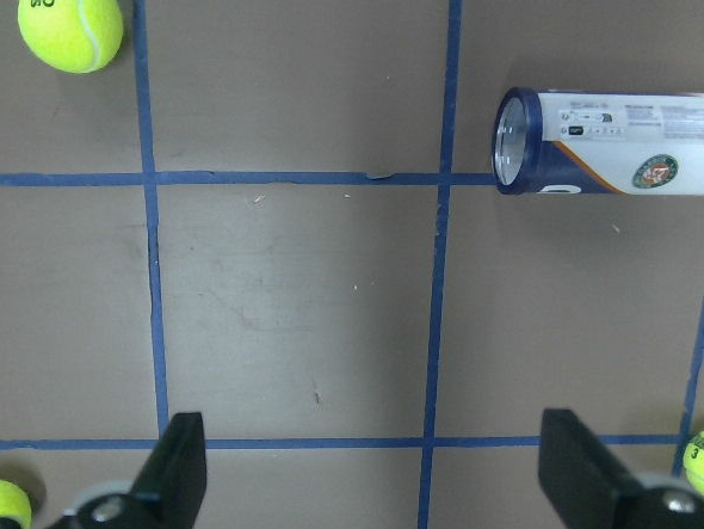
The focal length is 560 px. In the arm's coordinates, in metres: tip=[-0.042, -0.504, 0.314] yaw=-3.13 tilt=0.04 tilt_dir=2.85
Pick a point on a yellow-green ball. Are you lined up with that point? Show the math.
Yellow-green ball: at (74, 35)
Where the gripper would land: (340, 249)
Gap right in the image: about -0.178 m
Gap up in the image: about 0.158 m
Image right, in the arm's axes = (cos(yaw), sin(yaw)) = (cos(-3.13), sin(-3.13)) = (-1.000, -0.012)
Image up, in the arm's axes = (-sin(yaw), cos(yaw)) = (0.012, -1.000)
Move = gap right * image right + gap up * image up = -0.178 * (-1.000, -0.012) + 0.158 * (0.012, -1.000) = (0.180, -0.156) m
New position = tip + move = (-0.042, -0.504) + (0.180, -0.156) = (0.138, -0.660) m
Distance to move = sqrt(0.180^2 + (-0.156)^2) = 0.238 m
Lined up (within 0.02 m)? 0.238 >= 0.02, so no
